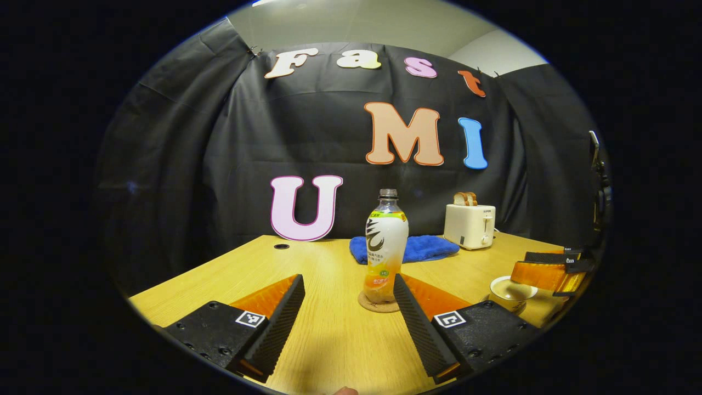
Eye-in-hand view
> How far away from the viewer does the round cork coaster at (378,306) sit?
About 233 mm
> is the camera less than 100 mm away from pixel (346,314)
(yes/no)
No
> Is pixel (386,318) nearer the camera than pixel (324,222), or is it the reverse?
Pixel (386,318)
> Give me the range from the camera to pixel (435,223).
About 697 mm
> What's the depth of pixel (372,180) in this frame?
About 681 mm
